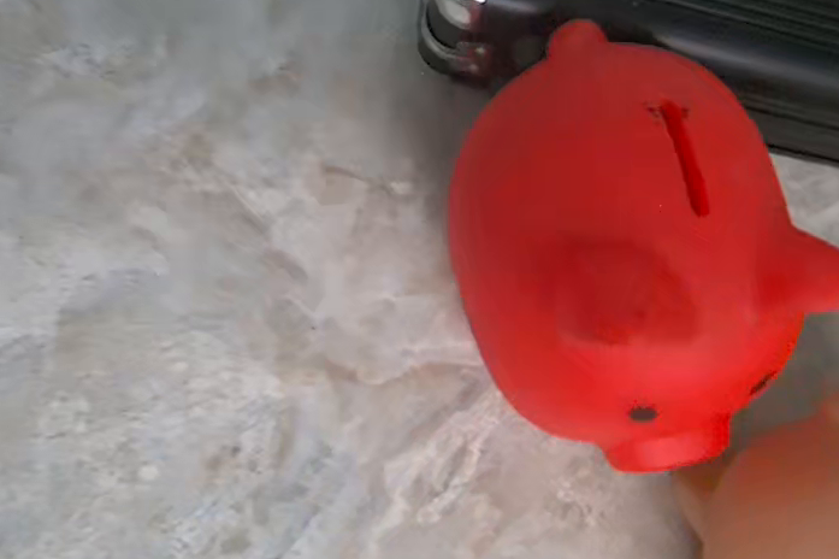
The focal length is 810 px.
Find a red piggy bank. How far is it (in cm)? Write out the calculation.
Position in the image: (643, 281)
Opposite edges: (484, 109), (760, 388)
Size in pixels = sqrt((760 - 484)^2 + (388 - 109)^2) = 392 px
Real size ≈ 10.7 cm
Depth = focal length * real size / size in pixels = 810 * 10.7 / 392 = 22.1 cm
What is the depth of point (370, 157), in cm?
30.2
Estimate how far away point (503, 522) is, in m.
0.276
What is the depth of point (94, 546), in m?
0.251
